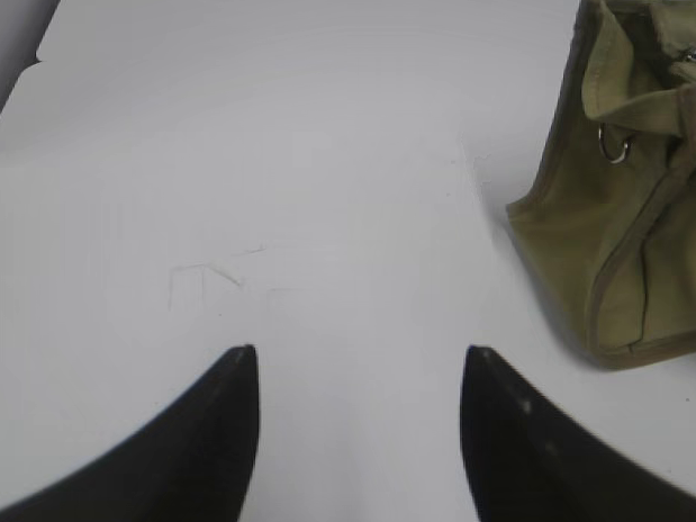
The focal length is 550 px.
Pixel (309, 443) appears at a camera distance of 37.1 cm.
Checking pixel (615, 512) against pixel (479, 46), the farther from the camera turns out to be pixel (479, 46).
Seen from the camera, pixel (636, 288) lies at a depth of 35.9 cm.
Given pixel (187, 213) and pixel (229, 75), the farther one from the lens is pixel (229, 75).
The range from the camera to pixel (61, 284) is 46.4 cm.
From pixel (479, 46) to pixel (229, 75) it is 30.5 cm.
